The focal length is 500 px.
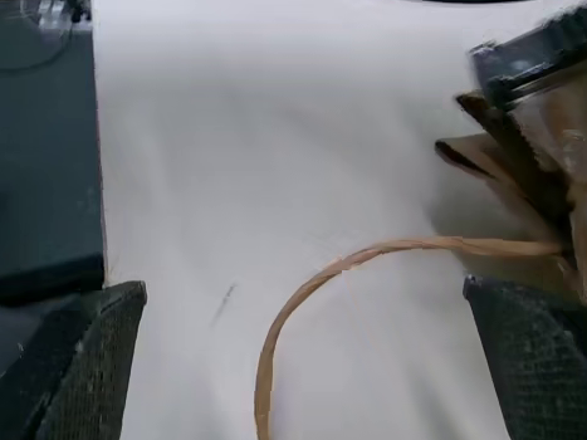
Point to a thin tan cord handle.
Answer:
(319, 280)

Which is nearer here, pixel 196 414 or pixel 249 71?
pixel 196 414

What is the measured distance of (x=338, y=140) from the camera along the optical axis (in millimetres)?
241

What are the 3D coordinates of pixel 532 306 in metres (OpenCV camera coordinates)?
(0.038, 0.014, 0.082)

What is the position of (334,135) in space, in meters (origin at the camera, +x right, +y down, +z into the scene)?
(0.020, -0.040, 0.243)

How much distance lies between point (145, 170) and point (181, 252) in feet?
0.16

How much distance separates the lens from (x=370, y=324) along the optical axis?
0.18 metres

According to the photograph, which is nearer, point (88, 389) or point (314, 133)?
point (88, 389)

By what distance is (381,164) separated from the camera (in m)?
0.23

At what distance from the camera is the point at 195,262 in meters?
0.20

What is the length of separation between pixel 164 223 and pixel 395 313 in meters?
0.10

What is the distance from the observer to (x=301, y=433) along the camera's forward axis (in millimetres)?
156

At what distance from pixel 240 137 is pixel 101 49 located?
4.02 inches

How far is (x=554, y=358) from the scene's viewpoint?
7.4 cm

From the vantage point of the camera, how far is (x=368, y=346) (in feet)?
0.58

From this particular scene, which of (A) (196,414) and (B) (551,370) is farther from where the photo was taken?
(A) (196,414)

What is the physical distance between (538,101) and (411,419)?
0.357 ft

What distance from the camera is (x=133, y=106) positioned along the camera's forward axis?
0.815 feet
